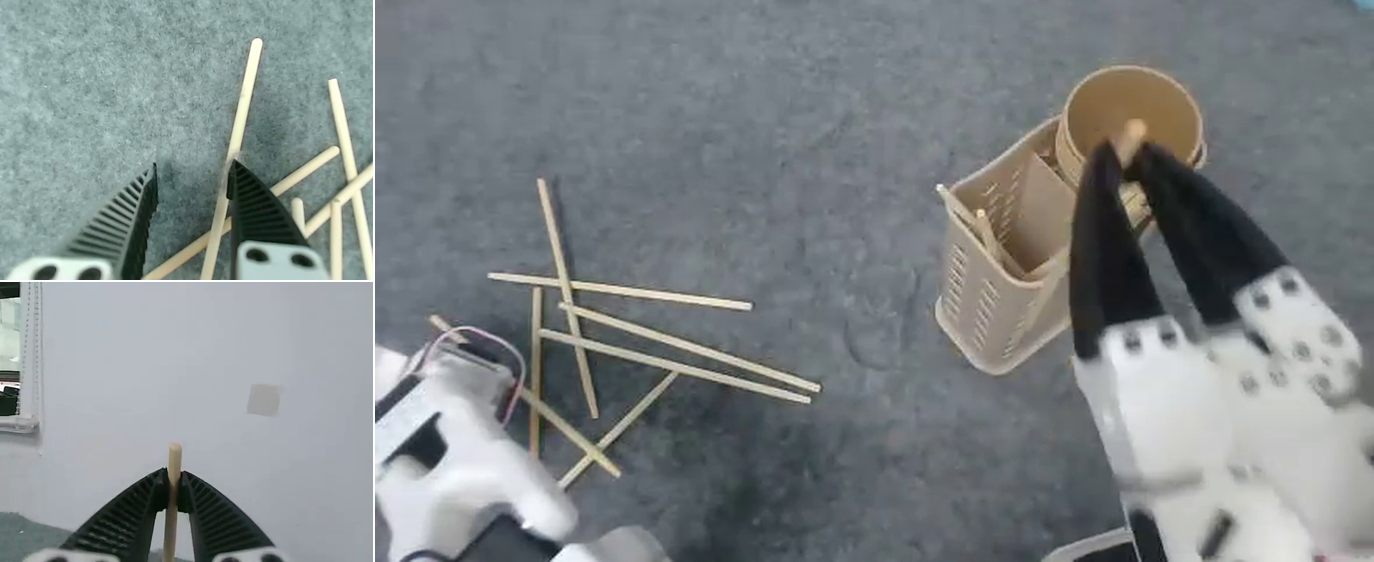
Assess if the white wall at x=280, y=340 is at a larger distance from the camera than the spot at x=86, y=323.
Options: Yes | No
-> No
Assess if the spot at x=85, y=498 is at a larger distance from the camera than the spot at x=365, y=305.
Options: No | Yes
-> Yes
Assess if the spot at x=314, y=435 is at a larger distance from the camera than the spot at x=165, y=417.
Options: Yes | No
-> No
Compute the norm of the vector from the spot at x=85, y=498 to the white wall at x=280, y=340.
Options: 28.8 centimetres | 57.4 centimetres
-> 57.4 centimetres
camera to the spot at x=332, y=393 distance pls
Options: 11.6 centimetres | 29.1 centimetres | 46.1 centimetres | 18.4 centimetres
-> 46.1 centimetres
